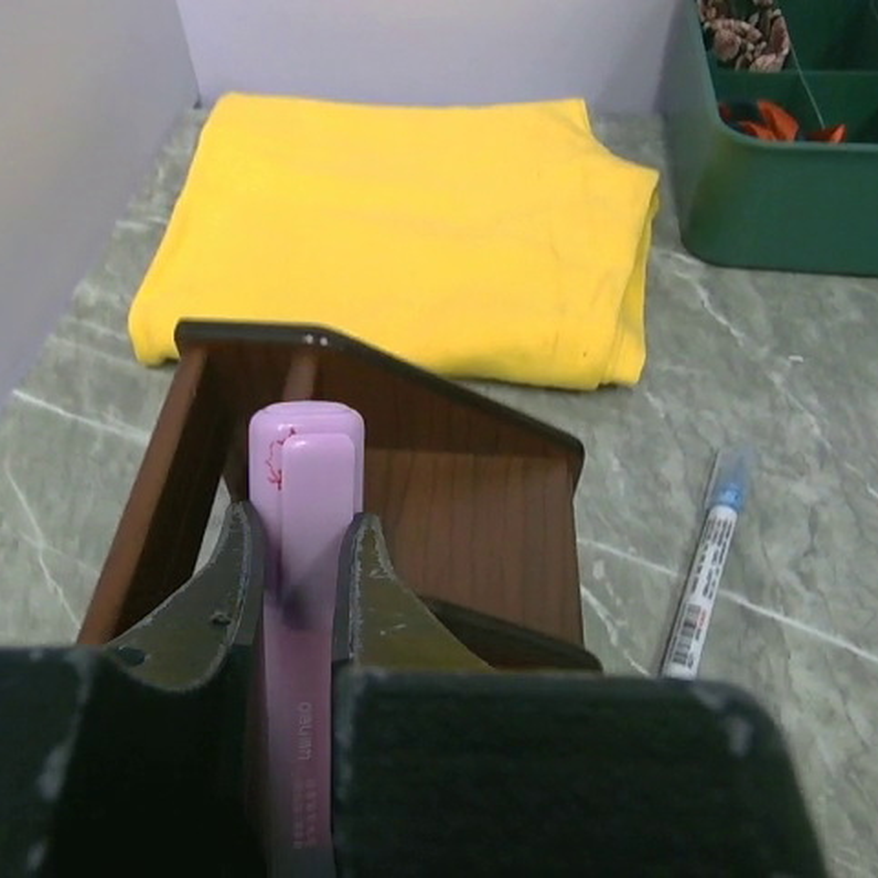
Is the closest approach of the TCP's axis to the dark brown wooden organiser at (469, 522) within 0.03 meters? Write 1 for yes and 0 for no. 0
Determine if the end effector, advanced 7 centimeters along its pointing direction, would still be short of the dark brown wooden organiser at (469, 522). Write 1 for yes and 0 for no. 0
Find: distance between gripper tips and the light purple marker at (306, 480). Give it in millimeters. 16
